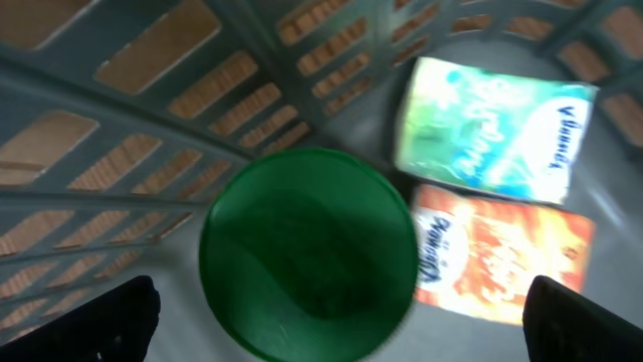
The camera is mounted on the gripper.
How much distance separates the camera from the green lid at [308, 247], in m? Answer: Somewhere near 0.092 meters.
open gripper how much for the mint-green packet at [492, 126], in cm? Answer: Looks like 5.1 centimeters.
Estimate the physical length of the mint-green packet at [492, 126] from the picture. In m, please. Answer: I'd say 0.077 meters.
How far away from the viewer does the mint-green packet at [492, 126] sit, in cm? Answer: About 14.1 centimeters.
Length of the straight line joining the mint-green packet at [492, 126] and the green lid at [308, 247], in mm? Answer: ~102 millimeters
